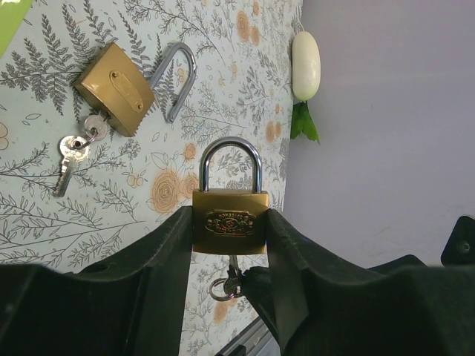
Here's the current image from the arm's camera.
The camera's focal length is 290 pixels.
Give your best guess for how wide the brass padlock at <228, 215> is.
1. 3.5 cm 2. 5.5 cm 3. 1.5 cm 4. 2.3 cm
Answer:
1. 3.5 cm
How long is the brass padlock at <228, 215> from one end to the other?
1. 5.6 cm 2. 10.7 cm
Answer:
1. 5.6 cm
Which is closer to the camera if you compare the key at <73, 156> and the silver shackle at <240, 142>?
1. the silver shackle 2. the key
Answer:
1. the silver shackle
From the camera, how far is the brass padlock at <228, 215>?
1. 44.6 cm 2. 13.7 cm 3. 24.7 cm
Answer:
2. 13.7 cm
